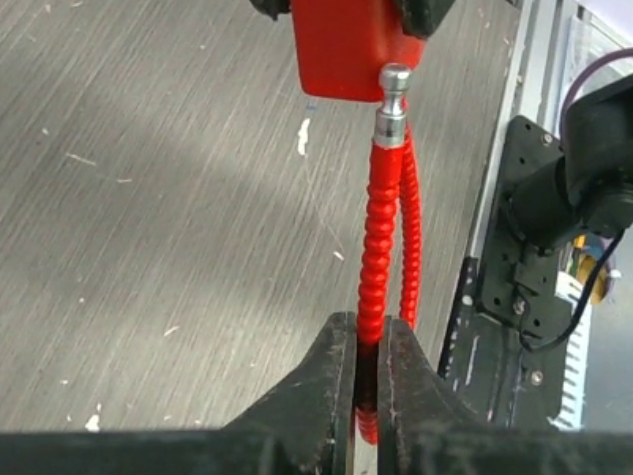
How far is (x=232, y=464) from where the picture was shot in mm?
34

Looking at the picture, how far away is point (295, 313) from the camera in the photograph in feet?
1.31

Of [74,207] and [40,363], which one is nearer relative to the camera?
[40,363]

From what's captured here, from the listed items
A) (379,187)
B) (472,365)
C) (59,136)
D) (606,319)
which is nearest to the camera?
(379,187)

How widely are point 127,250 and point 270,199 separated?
0.10 metres

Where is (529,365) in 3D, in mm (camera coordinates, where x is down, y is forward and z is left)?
(98, 457, -163)

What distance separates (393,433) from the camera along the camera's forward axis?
0.08 metres

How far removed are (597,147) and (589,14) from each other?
35.6cm

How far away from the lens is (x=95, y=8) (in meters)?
0.42

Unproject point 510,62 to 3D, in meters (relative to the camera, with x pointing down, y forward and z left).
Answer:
(-0.168, 0.584, -0.187)

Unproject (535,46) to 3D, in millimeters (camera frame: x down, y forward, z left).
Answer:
(-192, 610, -221)

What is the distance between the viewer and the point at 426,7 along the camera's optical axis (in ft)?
0.30

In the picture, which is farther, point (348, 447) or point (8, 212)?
point (8, 212)

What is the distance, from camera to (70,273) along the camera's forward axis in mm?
351

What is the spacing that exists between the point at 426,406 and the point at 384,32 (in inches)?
2.27

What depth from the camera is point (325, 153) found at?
45.3 centimetres

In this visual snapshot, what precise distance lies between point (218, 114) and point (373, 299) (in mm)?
330

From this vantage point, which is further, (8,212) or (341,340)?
(8,212)

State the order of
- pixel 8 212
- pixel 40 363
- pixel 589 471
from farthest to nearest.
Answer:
pixel 8 212, pixel 40 363, pixel 589 471

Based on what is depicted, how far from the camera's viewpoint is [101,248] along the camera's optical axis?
1.191ft

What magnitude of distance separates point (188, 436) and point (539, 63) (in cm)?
63.7

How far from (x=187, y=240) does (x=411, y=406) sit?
313 millimetres

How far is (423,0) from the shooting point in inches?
3.56
